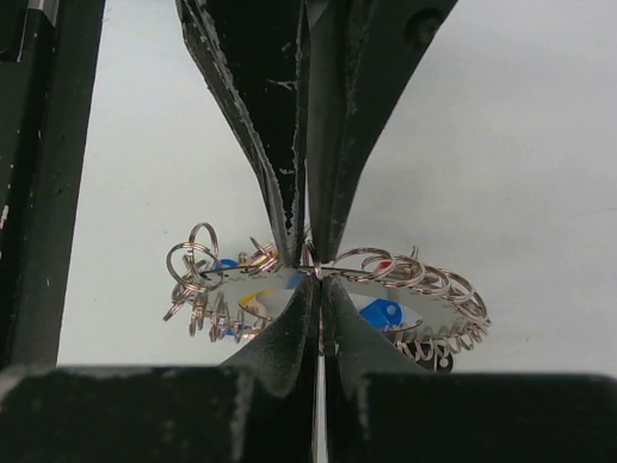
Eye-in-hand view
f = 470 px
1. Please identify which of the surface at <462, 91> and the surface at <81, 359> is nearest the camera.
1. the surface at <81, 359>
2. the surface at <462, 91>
1
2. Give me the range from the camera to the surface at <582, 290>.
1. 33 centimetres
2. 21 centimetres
1
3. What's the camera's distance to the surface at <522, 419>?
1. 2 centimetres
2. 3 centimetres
2
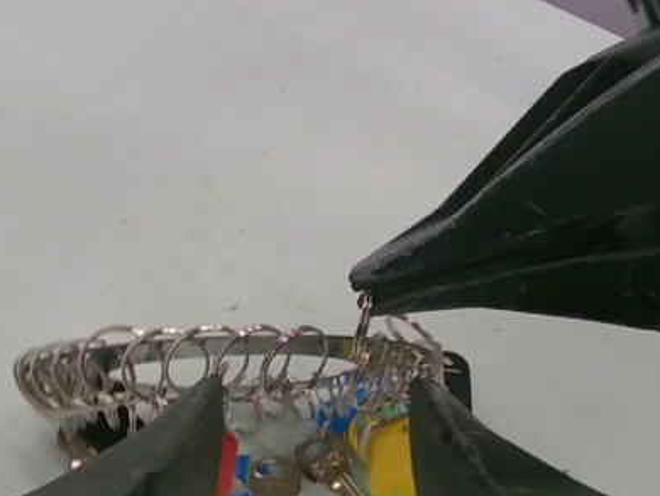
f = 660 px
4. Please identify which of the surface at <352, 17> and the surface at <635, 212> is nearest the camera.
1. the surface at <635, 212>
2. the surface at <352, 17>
1
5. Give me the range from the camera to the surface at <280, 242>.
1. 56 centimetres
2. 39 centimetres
2
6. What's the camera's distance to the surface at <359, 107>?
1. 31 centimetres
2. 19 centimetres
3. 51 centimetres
3
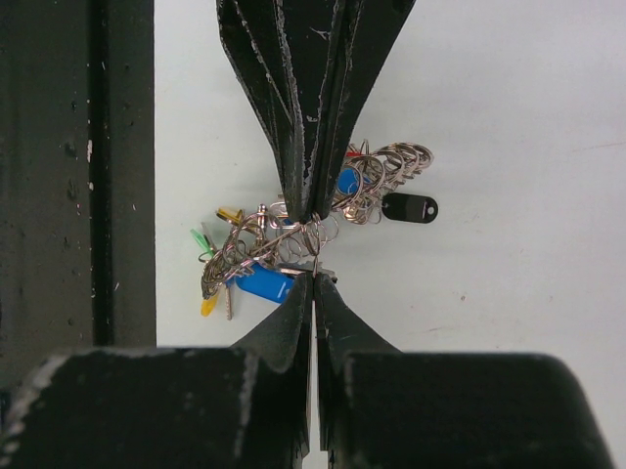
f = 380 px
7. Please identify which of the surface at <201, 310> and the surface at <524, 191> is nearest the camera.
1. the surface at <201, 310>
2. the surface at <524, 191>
1
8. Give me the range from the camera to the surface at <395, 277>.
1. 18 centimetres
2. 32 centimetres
2
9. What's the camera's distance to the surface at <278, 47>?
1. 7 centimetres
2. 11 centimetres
2
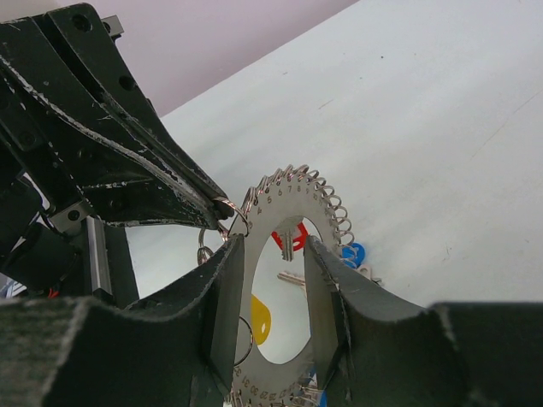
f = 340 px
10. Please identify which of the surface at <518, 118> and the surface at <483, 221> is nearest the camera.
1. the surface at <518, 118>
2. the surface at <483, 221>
2
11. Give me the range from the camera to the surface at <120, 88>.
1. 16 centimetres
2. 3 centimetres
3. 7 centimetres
1
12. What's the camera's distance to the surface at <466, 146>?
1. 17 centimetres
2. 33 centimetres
2
